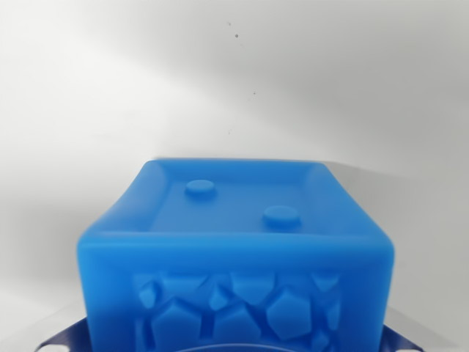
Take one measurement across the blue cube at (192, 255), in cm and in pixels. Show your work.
Real size ≈ 5.7 cm
Endpoints: (78, 255), (393, 255)
Size in the image = 393 − 78 = 315 px
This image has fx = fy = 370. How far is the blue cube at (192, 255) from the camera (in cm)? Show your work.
Distance = focal length × real size ÷ size in the image = 370 × 5.7 ÷ 315 = 6.7 cm
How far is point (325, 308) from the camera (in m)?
0.072
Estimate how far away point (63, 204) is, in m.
0.117
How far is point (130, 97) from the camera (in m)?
0.108
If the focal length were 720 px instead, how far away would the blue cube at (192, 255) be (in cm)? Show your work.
Distance = focal length × real size ÷ size in the image = 720 × 5.7 ÷ 315 = 13.0 cm
